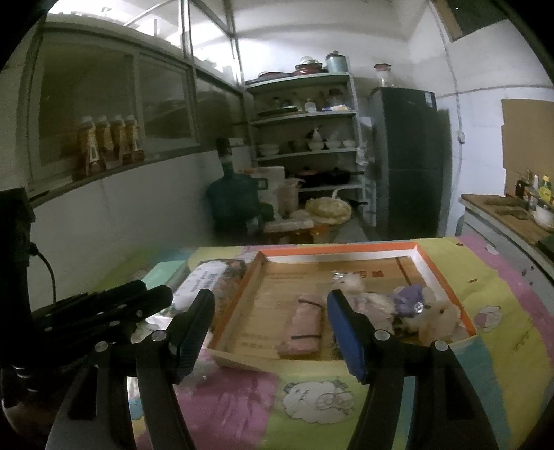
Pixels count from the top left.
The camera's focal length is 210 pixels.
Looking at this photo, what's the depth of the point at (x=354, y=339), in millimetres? It's about 78mm away.
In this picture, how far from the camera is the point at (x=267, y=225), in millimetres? I'd say 1072mm.
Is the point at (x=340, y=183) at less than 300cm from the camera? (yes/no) yes
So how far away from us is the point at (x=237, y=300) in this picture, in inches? 11in or so.
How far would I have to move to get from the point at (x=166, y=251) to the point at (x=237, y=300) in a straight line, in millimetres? About 363mm apart.
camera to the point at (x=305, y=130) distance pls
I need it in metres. Around 1.93m.
